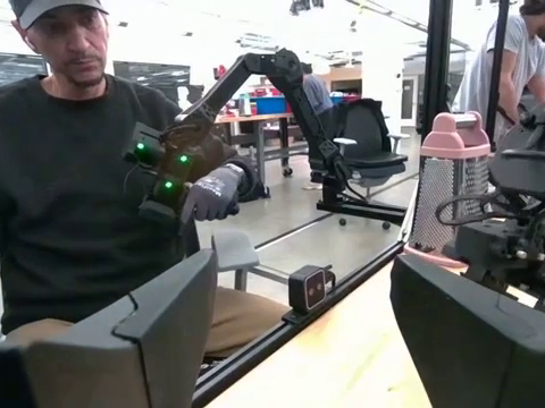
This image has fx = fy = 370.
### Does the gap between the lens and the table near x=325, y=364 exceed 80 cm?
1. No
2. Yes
1. No

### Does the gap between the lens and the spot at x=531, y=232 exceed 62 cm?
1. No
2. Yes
1. No

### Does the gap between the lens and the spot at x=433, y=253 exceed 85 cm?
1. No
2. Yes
1. No

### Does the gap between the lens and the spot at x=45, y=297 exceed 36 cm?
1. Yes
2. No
1. Yes

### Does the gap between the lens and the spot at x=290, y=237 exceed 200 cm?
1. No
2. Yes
2. Yes

